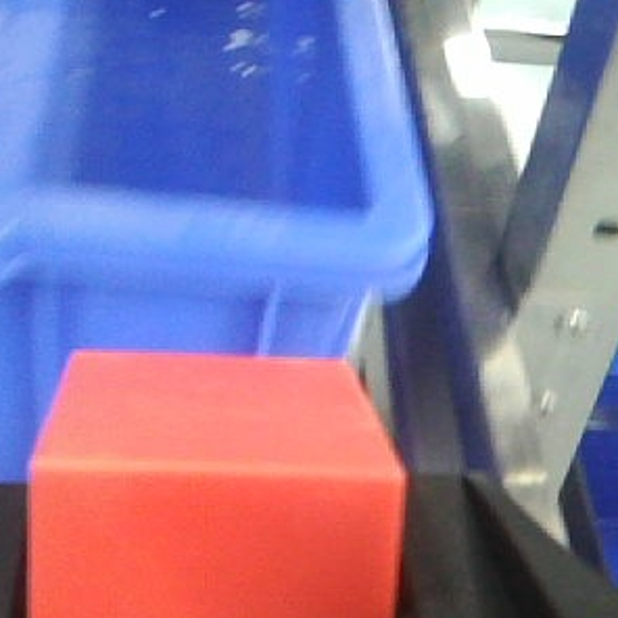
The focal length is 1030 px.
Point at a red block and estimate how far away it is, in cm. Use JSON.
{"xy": [218, 493], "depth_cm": 9.3}
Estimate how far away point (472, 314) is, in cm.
46.5
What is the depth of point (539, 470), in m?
0.41
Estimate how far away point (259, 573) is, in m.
0.10
